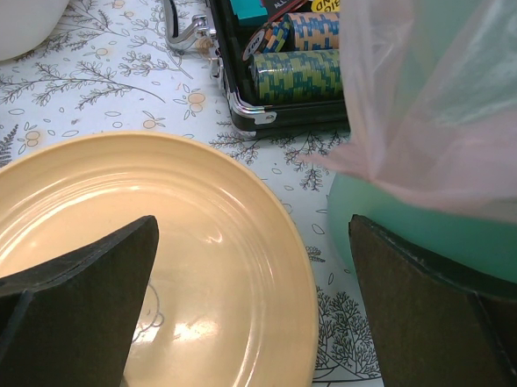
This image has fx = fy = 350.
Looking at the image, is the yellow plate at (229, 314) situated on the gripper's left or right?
left
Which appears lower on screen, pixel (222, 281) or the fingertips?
pixel (222, 281)
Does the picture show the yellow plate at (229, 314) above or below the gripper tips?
below
